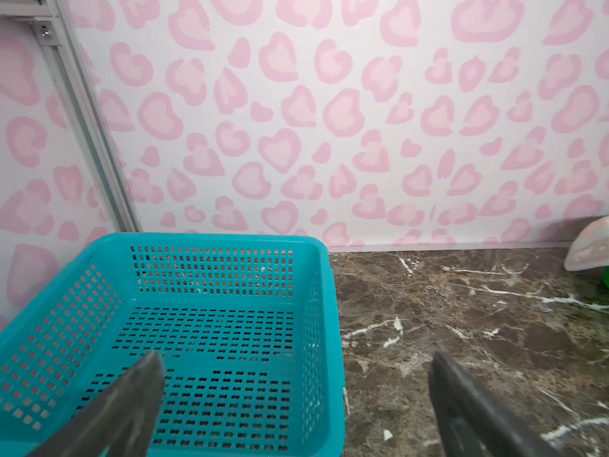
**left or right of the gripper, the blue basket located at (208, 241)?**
Left

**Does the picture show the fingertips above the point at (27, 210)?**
No

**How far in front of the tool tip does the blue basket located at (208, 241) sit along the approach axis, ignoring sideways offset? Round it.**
0.29 metres

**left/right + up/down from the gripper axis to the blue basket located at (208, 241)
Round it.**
Left by 0.12 metres, then down by 0.14 metres

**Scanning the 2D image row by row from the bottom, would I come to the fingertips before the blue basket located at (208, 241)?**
Yes

